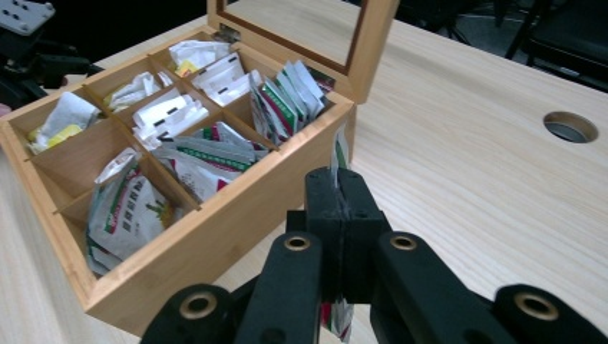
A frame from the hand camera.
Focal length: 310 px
Comparing the spot at pixel (281, 255) with the spot at pixel (445, 182), the nearer to the camera is the spot at pixel (281, 255).
From the lens, the spot at pixel (202, 166) is about 9.1 inches away.
Comparing the spot at pixel (346, 215) and the spot at pixel (532, 122), the smaller distance from the camera belongs to the spot at pixel (346, 215).
